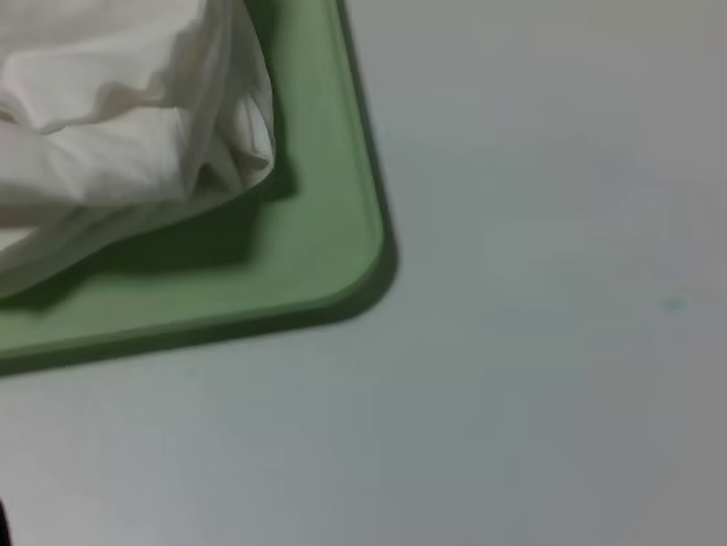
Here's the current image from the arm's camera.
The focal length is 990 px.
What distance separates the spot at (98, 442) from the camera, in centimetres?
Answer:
38.2 cm
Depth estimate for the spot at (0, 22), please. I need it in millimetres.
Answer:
426 mm
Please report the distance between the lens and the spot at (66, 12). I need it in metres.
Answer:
0.426 m
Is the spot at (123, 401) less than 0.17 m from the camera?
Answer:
No
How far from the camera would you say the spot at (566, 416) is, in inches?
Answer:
14.9 in
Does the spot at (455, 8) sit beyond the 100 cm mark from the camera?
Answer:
No
